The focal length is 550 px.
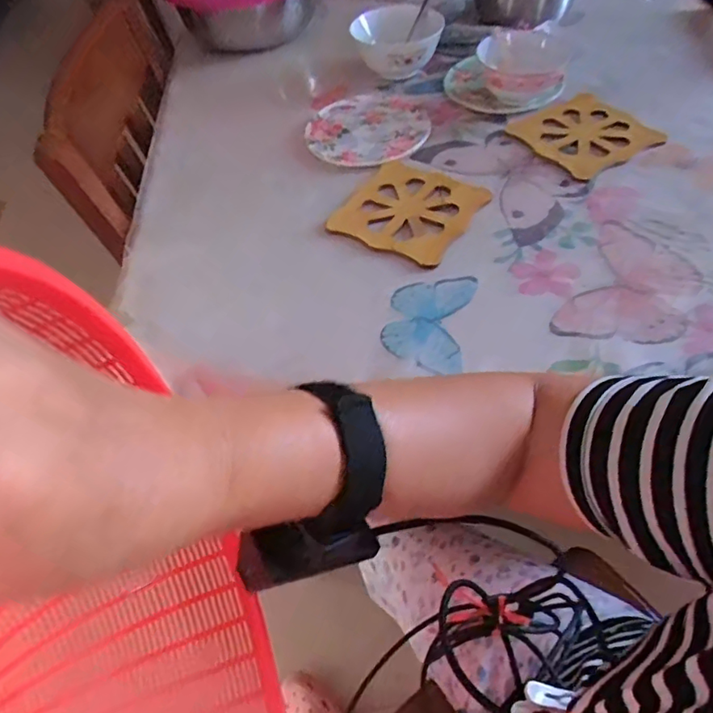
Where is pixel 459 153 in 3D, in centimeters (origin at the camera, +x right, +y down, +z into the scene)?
(12.8, -24.9, 68.6)

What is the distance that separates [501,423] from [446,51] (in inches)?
28.84

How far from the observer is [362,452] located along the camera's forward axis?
24.6 centimetres

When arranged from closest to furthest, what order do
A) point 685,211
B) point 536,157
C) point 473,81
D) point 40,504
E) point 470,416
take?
point 40,504
point 470,416
point 685,211
point 536,157
point 473,81

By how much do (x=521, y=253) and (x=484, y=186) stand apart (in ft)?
0.39

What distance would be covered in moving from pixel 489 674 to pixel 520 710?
0.15 m

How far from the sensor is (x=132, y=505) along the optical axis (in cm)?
16.3

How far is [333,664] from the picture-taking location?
0.99m

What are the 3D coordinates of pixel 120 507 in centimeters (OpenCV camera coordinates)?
(-6.7, 4.3, 15.8)

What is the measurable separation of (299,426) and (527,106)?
658mm

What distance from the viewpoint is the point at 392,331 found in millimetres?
516

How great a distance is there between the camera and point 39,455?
0.444ft

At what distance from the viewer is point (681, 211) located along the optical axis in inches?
22.99

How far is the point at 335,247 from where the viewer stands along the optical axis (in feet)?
1.95

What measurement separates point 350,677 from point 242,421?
94.9 cm

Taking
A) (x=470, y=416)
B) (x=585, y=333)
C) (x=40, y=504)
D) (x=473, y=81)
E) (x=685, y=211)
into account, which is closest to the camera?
(x=40, y=504)

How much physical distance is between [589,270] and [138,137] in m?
0.66

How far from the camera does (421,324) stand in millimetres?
522

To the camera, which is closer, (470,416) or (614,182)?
(470,416)

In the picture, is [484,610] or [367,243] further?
[367,243]

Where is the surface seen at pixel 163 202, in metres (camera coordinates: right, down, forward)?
(-0.259, -0.206, 0.761)

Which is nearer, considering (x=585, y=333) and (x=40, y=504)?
(x=40, y=504)

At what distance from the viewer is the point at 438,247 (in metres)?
0.58
